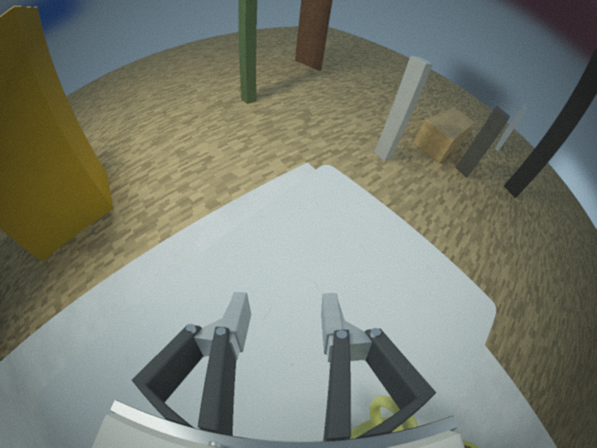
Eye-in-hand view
By my estimate, the spot at pixel (196, 214) is 103 centimeters from the camera.
Straight-line distance, the spot at pixel (541, 323) to the spot at pixel (438, 207): 111 centimeters.
The range from the camera to the spot at pixel (279, 104) is 163 centimeters.
The distance from the camera to the spot at pixel (82, 320) is 18 centimeters.
